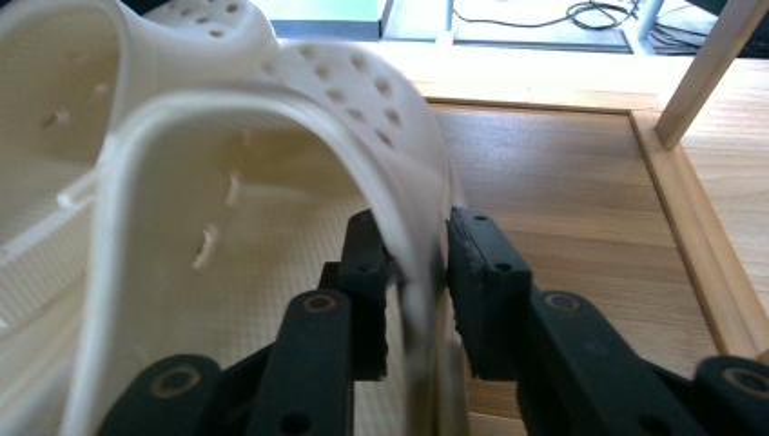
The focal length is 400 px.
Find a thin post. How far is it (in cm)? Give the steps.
Location: (708, 69)
Opposite edges: (693, 58), (722, 78)
Size in pixels = √((722 - 693)² + (78 - 58)²) = 35 px
Physical size ≈ 1.7 cm
Distance from the camera = focal length × physical size / size in pixels = 400 × 1.7 / 35 = 19.4 cm
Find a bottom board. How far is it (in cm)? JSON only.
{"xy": [561, 182], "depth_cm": 20.8}
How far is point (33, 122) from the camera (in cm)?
18.4
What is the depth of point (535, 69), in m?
0.278
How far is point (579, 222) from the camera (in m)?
0.190
